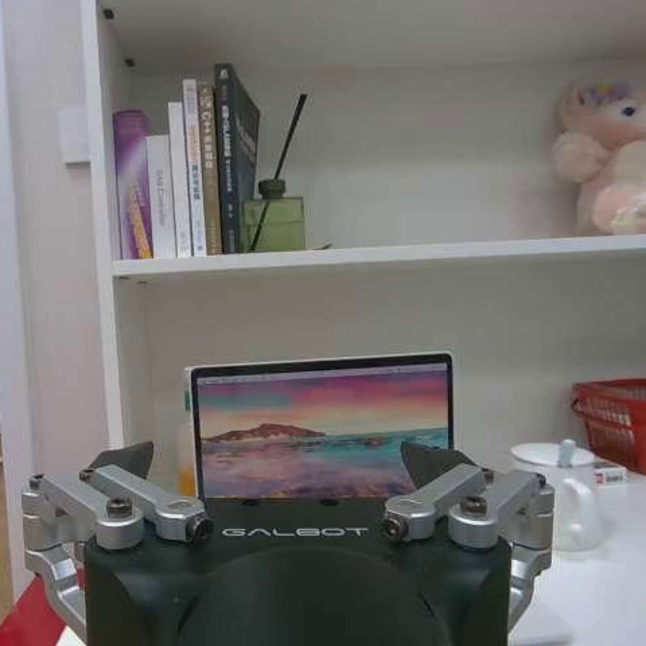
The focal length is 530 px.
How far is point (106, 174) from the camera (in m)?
0.66
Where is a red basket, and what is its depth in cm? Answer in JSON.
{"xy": [630, 416], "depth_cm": 77.3}
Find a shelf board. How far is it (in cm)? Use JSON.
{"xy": [606, 245], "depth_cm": 67.3}
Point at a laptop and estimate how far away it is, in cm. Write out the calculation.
Position in the image: (319, 427)
Opposite edges: (194, 436), (452, 423)
Apparent span = √((452 − 194)² + (436 − 423)²) = 258 px
Actual span ≈ 29.8 cm
Depth = focal length × actual span ÷ apparent span = 530 × 29.8 ÷ 258 = 61.2 cm
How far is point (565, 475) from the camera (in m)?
0.56
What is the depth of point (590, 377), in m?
0.93
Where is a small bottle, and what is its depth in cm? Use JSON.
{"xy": [283, 232], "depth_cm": 77.5}
